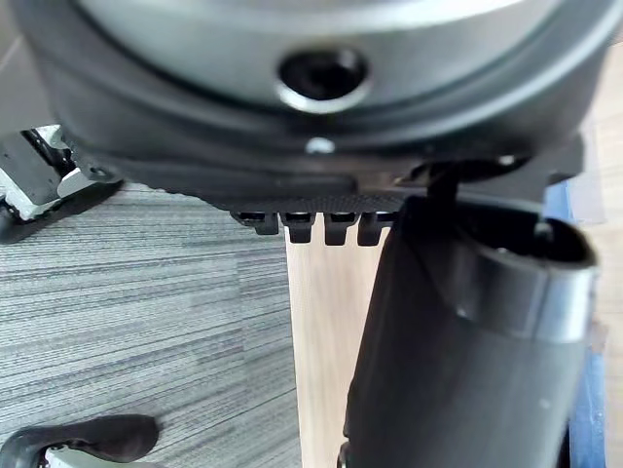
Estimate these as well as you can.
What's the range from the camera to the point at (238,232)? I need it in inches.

23.3 in

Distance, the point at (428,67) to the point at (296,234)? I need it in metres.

0.103 m

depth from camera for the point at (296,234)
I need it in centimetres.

13.8 cm

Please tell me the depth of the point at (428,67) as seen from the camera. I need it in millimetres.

40 mm

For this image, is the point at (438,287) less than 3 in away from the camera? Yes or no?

Yes

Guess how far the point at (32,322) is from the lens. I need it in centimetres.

40.9 cm

